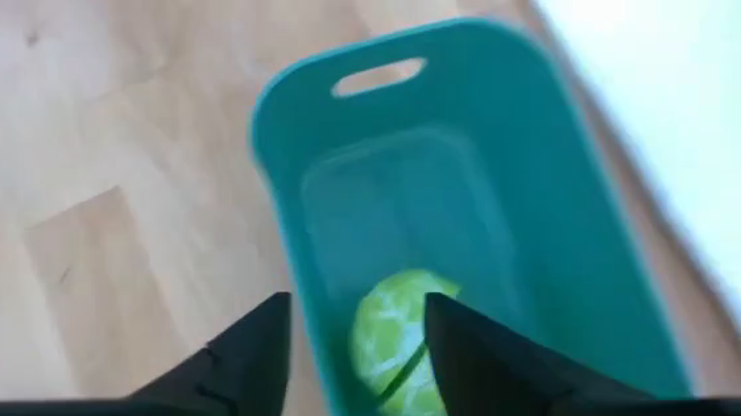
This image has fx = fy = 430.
left or right from the jaws to the teal container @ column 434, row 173:
Right
end effector approach distance the teal container:
9.2 cm
